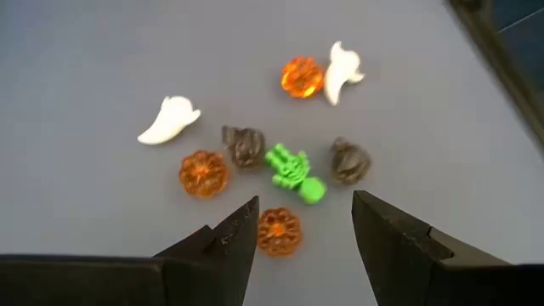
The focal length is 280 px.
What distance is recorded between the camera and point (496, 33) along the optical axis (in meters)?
0.19

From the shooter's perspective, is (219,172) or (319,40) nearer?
(219,172)

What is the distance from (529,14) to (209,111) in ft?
0.80

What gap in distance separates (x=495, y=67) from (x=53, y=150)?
10.64 inches

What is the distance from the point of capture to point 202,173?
132 millimetres

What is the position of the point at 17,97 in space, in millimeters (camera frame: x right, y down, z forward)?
(-134, -31, 142)

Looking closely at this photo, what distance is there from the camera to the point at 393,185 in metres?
0.15

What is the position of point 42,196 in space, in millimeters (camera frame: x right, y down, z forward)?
(-111, 19, 129)

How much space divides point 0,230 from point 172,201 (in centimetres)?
7.5

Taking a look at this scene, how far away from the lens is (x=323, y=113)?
6.26 inches

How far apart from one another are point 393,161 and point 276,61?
9.0 centimetres

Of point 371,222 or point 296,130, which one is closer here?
point 371,222

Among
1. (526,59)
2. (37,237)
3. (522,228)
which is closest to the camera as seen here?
(37,237)

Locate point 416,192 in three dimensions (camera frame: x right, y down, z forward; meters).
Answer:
(0.078, 0.020, 0.151)

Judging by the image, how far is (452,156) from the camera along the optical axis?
0.524ft

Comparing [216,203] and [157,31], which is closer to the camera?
[216,203]

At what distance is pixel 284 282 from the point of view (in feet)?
0.43

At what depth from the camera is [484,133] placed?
0.548 ft

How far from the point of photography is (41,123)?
0.458ft

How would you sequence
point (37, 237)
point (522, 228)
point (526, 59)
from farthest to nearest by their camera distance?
1. point (526, 59)
2. point (522, 228)
3. point (37, 237)

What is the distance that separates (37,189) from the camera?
13.0 cm

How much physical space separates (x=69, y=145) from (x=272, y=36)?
5.05 inches

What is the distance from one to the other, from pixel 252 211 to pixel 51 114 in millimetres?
127
